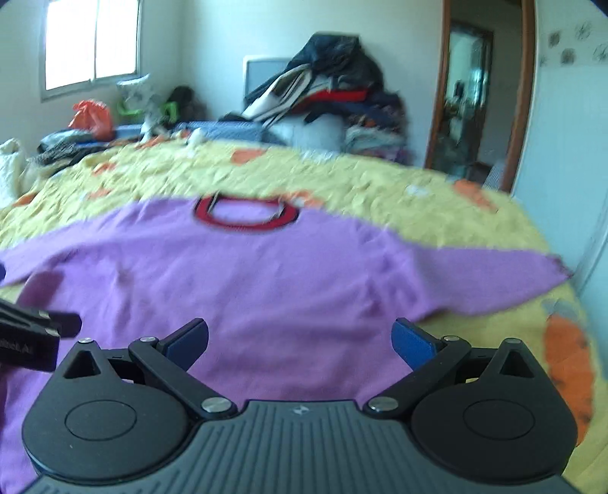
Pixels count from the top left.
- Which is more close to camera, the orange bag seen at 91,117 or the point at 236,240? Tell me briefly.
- The point at 236,240, it seems.
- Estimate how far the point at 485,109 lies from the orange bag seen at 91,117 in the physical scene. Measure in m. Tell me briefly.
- Estimated: 4.240 meters.
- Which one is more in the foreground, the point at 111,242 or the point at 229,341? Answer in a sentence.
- That's the point at 229,341.
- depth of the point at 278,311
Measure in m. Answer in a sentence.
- The camera is 0.260 meters from the point at 278,311.
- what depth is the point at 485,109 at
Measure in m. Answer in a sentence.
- The depth is 2.882 meters.
